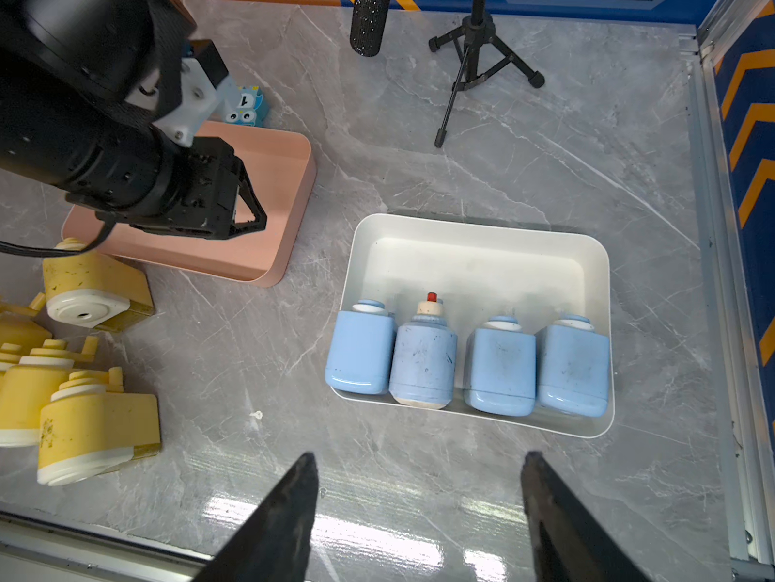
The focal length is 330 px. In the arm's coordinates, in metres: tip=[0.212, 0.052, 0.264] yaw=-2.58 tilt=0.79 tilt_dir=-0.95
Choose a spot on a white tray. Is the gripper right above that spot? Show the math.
White tray: pixel (468, 252)
Going straight down, the gripper lands at: (436, 422)
Error right in the picture ≈ 0.038 m
Error up in the picture ≈ 0.176 m
Picture right, in the arm's axes = (cos(yaw), sin(yaw)) = (cos(-2.58), sin(-2.58)) = (-0.846, -0.533)
Picture up, in the arm's axes = (-sin(yaw), cos(yaw)) = (0.533, -0.846)
Move = error right * picture right + error up * picture up = 0.038 * (-0.846, -0.533) + 0.176 * (0.533, -0.846) = (0.062, -0.169) m
New position = tip + move = (0.212, 0.052) + (0.062, -0.169) = (0.274, -0.117) m
Distance to move = sqrt(0.062^2 + (-0.169)^2) = 0.180 m
Lined up (within 0.02 m)? 0.180 >= 0.02, so no
